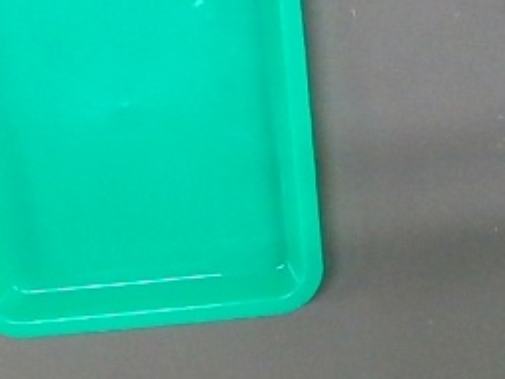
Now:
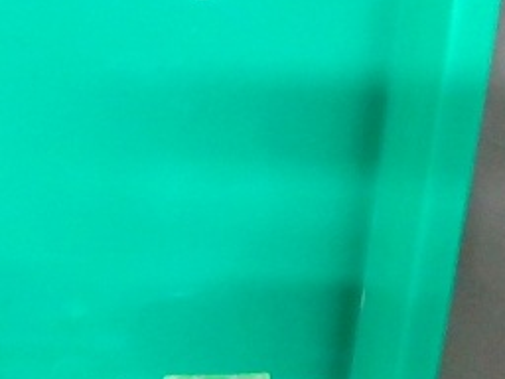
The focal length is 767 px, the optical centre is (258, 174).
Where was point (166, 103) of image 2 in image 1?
out of view
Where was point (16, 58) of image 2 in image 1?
out of view
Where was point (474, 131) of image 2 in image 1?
out of view
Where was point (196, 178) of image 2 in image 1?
[172, 18]
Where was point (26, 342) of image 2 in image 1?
[102, 125]
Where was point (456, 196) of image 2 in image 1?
out of view
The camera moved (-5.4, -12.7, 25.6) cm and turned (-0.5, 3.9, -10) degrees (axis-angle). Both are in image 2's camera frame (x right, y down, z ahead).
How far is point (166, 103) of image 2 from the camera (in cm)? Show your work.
In image 1: out of view, so can't triangulate
Depth by eye ≈ 26.6 cm
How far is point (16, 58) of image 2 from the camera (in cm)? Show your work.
In image 1: out of view, so can't triangulate
Depth by eye ≈ 26.0 cm
